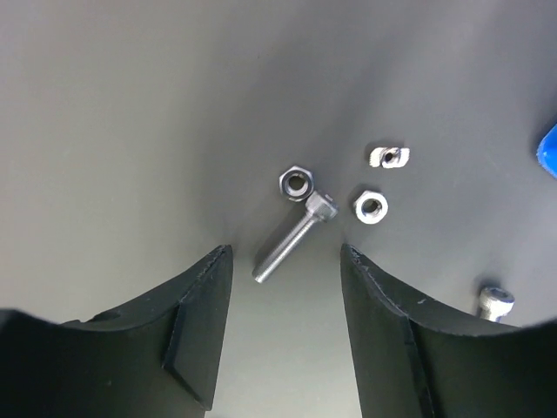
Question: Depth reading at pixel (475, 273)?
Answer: approx. 0.153 metres

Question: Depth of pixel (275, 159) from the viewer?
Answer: approx. 0.140 metres

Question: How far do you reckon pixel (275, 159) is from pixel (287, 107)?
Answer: approx. 0.021 metres

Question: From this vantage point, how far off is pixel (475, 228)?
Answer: approx. 0.147 metres

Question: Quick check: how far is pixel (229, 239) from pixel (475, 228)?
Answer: approx. 0.108 metres

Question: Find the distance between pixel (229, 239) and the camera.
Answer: approx. 0.150 metres

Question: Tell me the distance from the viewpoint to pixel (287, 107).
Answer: approx. 0.134 metres

